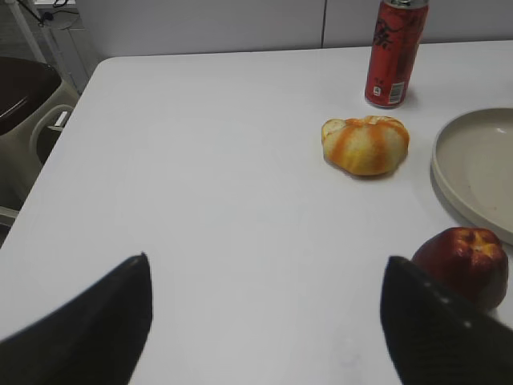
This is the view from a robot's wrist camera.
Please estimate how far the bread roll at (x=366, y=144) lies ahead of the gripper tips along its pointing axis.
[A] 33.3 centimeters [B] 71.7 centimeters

A

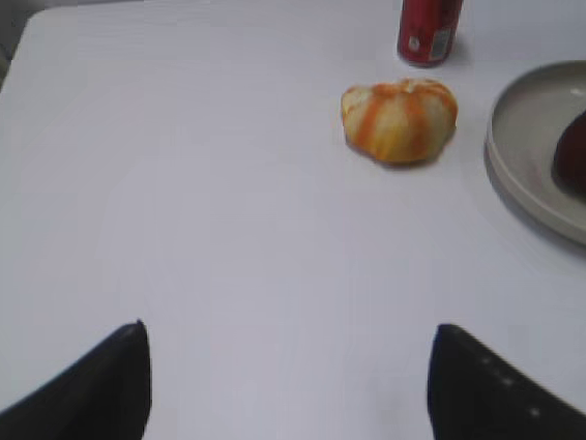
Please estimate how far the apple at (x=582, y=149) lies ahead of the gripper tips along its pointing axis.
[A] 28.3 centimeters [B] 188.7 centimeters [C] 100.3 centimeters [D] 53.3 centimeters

A

